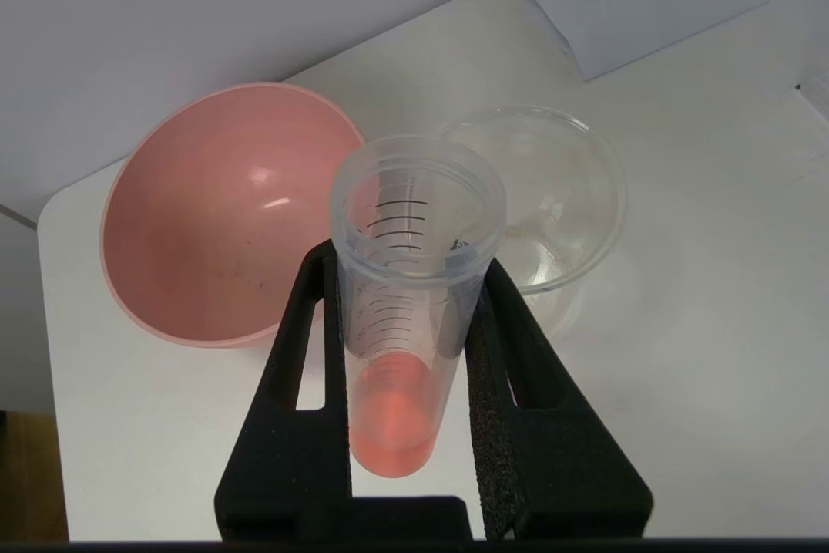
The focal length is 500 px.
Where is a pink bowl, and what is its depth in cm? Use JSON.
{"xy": [214, 213], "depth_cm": 32.0}
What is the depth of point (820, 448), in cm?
22.4
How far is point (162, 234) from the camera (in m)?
0.30
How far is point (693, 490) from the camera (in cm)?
23.0
